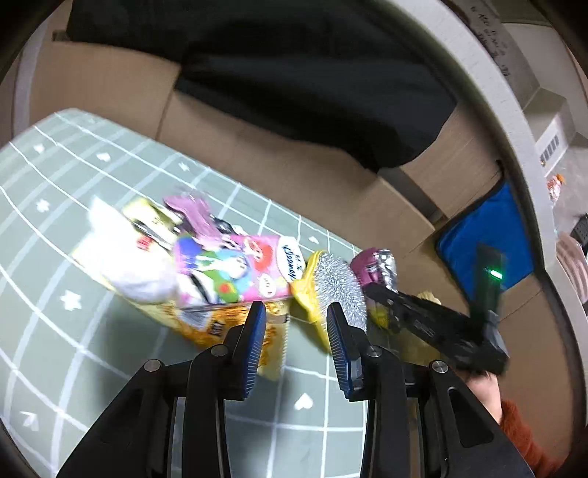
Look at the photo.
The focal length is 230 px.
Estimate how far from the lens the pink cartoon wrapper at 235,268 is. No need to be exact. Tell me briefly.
Roughly 6 inches from the viewpoint.
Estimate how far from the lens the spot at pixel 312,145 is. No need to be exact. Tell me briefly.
Roughly 10 inches from the viewpoint.
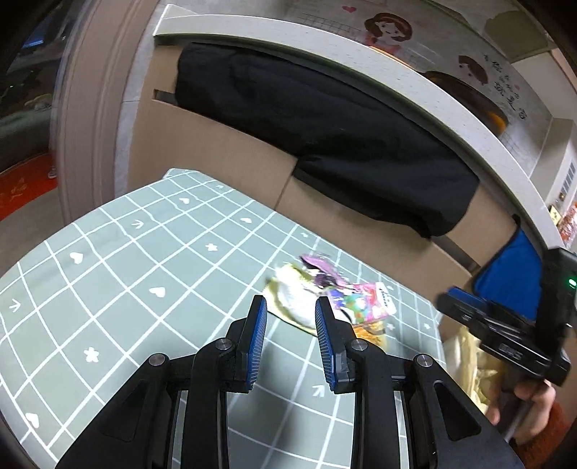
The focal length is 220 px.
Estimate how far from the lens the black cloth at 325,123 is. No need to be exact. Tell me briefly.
Roughly 12 inches from the viewpoint.
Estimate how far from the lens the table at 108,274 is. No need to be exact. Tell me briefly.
Roughly 7 inches from the viewpoint.
